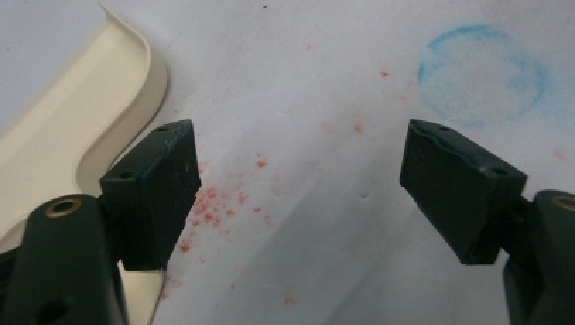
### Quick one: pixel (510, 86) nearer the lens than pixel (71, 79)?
Yep

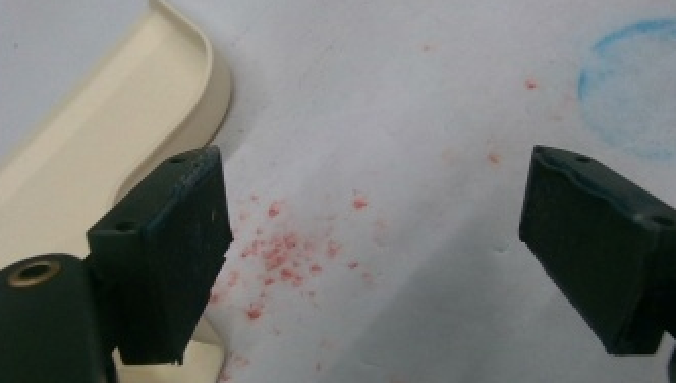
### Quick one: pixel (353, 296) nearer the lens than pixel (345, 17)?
Yep

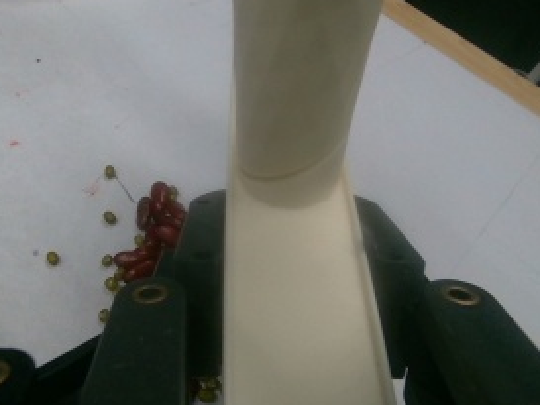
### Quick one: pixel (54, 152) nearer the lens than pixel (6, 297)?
Nope

